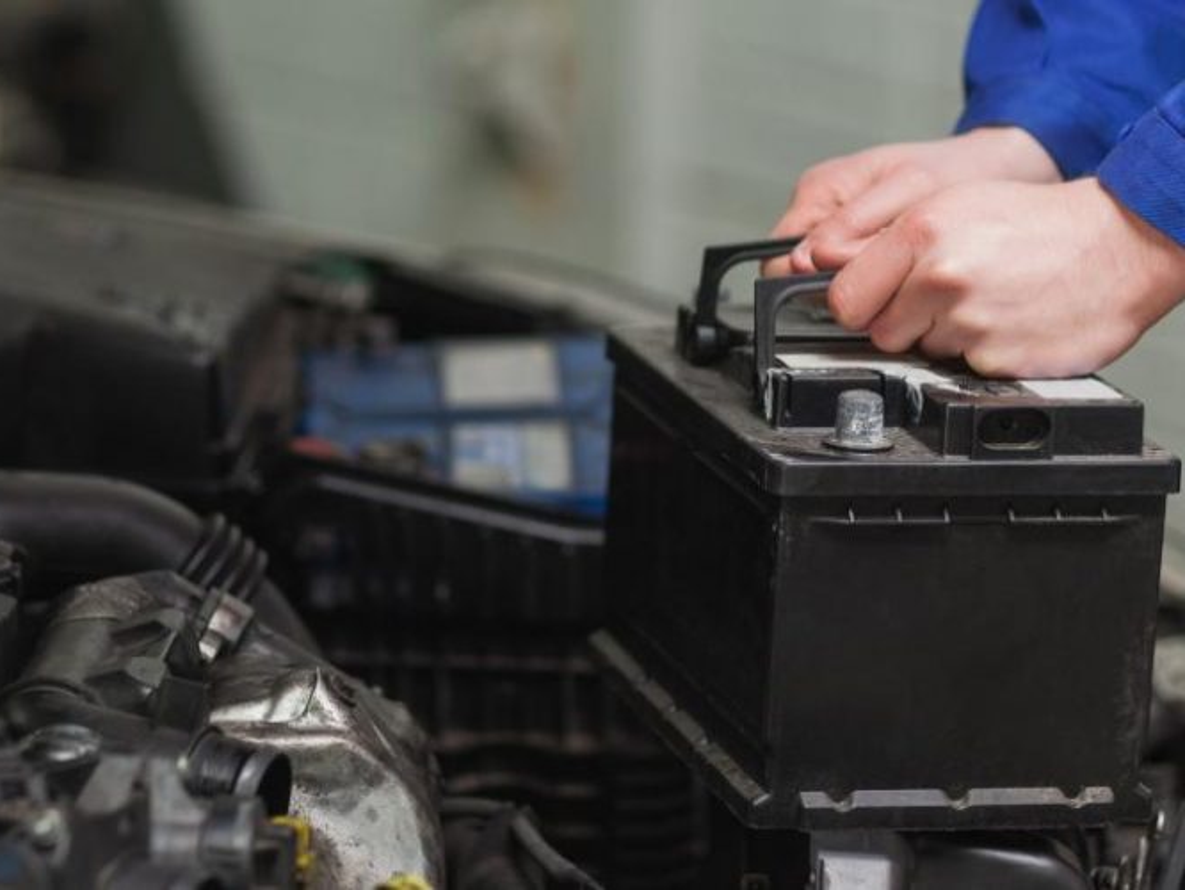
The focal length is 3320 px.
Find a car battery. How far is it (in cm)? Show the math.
Position in the image: (474, 413)
Edges: (306, 396), (609, 428)
Apparent size = sqrt((609 - 306)^2 + (428 - 396)^2) = 305 px
Actual size: about 18.5 cm
Distance = focal length * actual size / apparent size = 3320 * 18.5 / 305 = 201.4 cm
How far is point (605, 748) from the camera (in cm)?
180.8
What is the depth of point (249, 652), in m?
1.53
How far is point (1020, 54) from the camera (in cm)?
168.7
